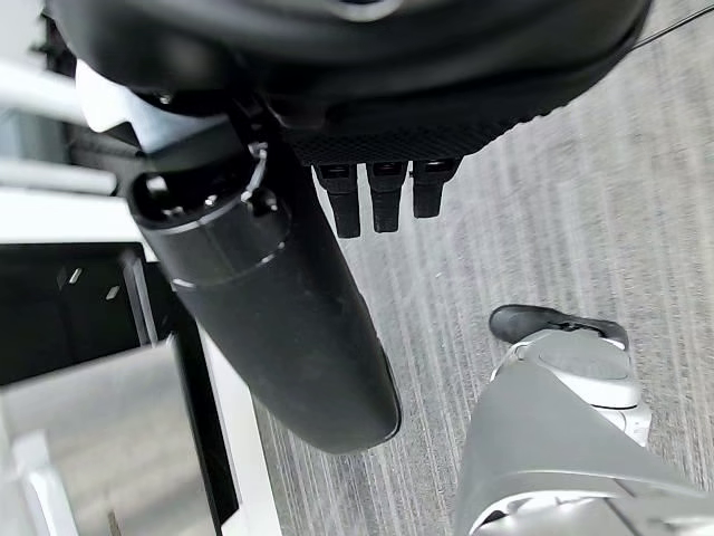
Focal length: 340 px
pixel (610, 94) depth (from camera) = 501 mm
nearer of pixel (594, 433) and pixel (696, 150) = pixel (594, 433)
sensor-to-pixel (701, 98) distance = 456 mm
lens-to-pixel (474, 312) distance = 626 mm
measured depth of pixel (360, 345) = 81 mm
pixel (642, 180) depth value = 497 mm
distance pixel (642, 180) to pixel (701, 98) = 124 mm
